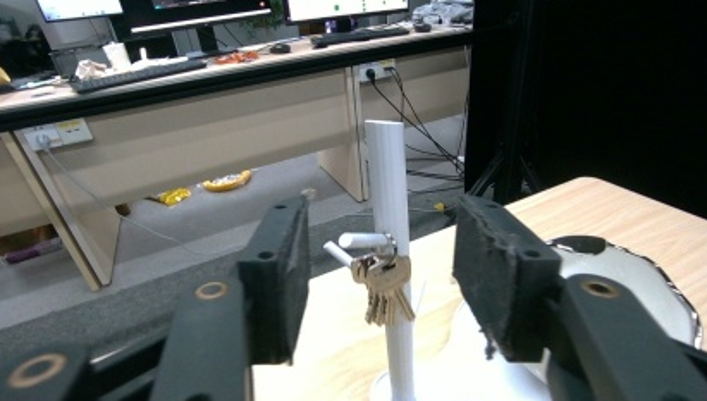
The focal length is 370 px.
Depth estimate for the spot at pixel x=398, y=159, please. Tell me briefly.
About 0.19 m from the camera.
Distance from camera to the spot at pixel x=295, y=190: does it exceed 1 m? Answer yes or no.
yes
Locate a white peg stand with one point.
x=389, y=190
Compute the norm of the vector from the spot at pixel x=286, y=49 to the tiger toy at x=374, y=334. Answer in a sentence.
This image doesn't seem to have a tiger toy in it.
